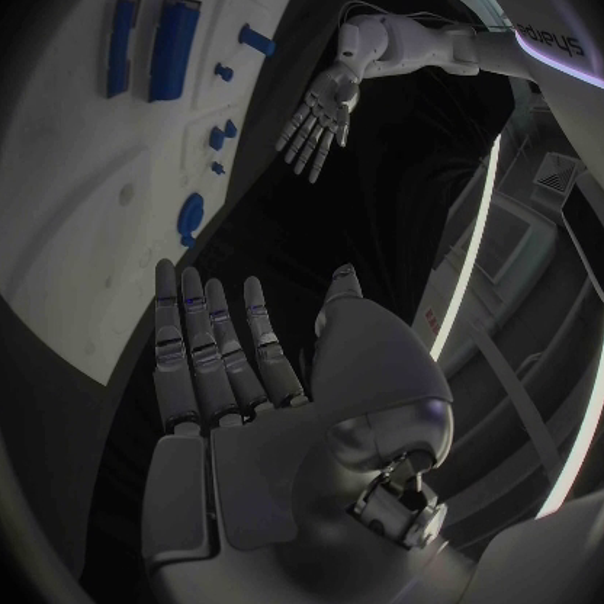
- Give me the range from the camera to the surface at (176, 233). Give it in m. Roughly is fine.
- About 0.29 m.
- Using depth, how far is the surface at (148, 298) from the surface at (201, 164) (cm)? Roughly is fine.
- About 21 cm.
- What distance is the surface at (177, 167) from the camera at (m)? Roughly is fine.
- About 0.21 m.
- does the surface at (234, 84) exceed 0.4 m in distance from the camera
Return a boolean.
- False
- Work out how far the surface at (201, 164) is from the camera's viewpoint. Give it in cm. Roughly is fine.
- About 26 cm.
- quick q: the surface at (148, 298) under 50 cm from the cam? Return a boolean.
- True
